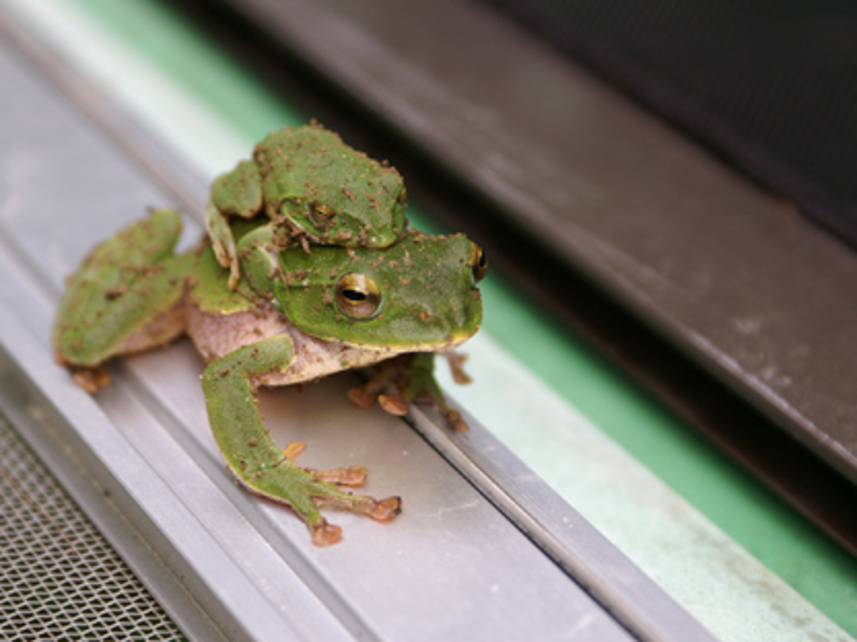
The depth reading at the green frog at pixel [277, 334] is 0.19 m.
